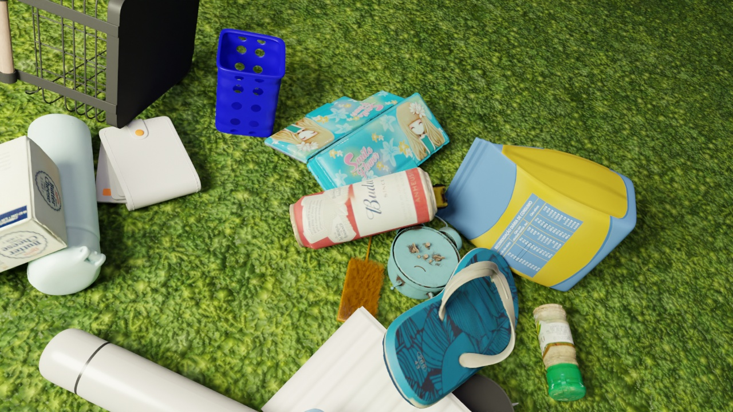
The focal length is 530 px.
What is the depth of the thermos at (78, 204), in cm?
56.9
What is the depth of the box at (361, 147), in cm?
75.2
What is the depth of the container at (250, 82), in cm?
71.1
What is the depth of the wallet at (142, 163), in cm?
63.9
